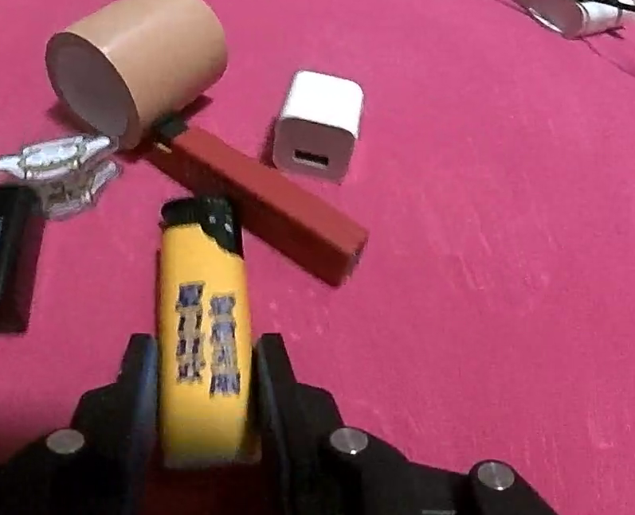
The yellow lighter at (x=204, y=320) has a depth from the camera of 0.12 meters.
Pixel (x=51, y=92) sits 0.18 meters from the camera.
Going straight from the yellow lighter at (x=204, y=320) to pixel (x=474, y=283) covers 0.09 meters.
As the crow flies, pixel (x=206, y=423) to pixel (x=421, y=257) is 0.09 meters.
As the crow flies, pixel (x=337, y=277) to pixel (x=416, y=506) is 0.08 meters.
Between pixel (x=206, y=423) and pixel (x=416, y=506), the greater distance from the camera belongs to pixel (x=206, y=423).
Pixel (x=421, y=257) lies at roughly 0.16 meters from the camera.
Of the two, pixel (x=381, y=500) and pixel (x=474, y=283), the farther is pixel (x=474, y=283).
